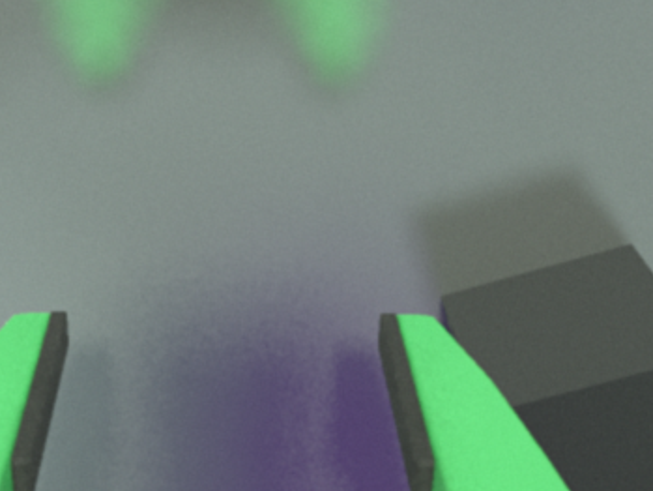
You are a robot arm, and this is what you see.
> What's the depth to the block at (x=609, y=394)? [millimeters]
Around 169mm.
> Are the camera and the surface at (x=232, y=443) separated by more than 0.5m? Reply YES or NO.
NO
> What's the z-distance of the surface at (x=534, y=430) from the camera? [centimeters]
Roughly 17.1cm from the viewpoint.
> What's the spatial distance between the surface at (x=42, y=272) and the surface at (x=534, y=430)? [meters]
About 0.086m, straight-line.
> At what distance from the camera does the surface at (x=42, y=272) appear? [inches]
Depth: 7.4in.
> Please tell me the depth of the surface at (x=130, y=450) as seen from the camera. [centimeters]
About 20.8cm from the camera.
